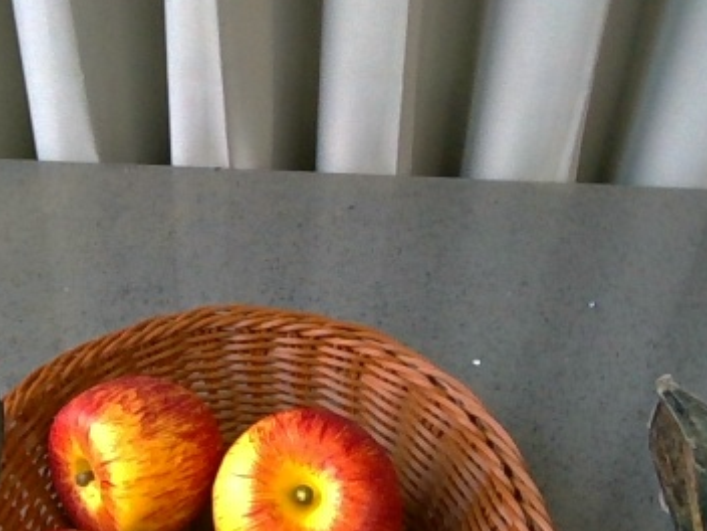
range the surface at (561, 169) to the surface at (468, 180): 7.7 cm
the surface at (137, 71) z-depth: 66.9 cm
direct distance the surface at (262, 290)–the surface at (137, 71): 25.7 cm
